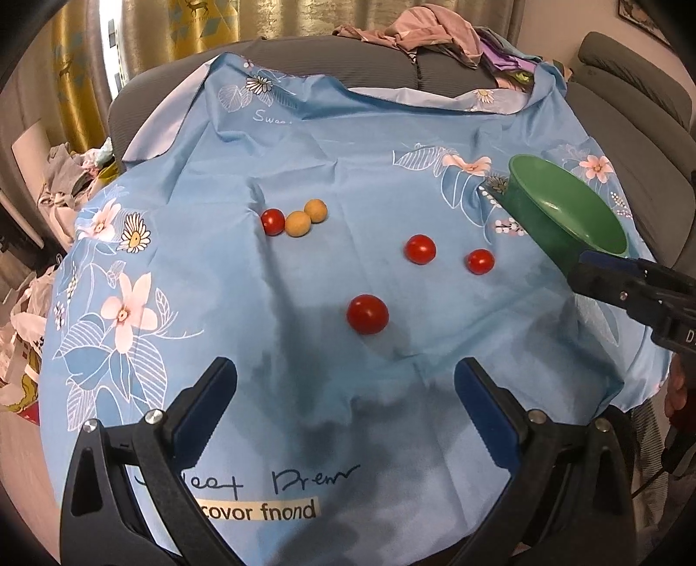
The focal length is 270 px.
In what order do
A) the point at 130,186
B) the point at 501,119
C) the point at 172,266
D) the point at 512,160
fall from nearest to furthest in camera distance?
the point at 172,266
the point at 512,160
the point at 130,186
the point at 501,119

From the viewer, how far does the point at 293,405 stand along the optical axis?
0.483 feet

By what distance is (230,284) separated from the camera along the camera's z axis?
0.224 meters

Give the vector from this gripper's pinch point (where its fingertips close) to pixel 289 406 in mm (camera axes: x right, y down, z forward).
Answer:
(-36, 39, 17)

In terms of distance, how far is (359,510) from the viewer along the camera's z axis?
0.117 metres

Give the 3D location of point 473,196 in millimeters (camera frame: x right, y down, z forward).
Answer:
(162, -115, 308)

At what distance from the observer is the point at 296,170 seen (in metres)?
0.303

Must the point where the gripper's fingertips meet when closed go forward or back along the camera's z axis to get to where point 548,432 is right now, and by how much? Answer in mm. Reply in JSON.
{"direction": "back", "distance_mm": 77}

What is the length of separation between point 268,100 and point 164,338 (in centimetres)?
51.0

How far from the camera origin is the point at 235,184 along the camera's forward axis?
10.91 inches

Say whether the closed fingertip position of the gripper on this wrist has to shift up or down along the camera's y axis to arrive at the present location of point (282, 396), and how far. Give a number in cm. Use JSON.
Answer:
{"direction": "down", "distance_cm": 3.4}

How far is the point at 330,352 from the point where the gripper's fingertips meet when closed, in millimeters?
72

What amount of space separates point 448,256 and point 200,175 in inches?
12.91

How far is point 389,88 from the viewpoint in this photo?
0.513 metres

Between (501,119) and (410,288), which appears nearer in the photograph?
(410,288)

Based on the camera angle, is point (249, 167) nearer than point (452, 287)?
No

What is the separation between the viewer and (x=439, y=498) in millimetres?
126

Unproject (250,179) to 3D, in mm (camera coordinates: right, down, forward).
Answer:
(-116, -124, 283)

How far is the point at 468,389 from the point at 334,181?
0.294 metres

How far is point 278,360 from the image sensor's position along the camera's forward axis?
16.3 cm

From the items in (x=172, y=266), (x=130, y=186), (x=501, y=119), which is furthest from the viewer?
(x=501, y=119)

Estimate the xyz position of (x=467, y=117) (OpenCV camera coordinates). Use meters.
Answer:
(0.311, -0.438, 0.550)

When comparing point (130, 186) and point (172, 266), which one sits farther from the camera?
point (130, 186)

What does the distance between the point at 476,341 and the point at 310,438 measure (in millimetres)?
133

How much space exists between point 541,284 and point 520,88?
0.767 m

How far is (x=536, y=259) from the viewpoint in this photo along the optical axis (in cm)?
23.4

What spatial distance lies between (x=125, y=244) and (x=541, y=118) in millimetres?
1013
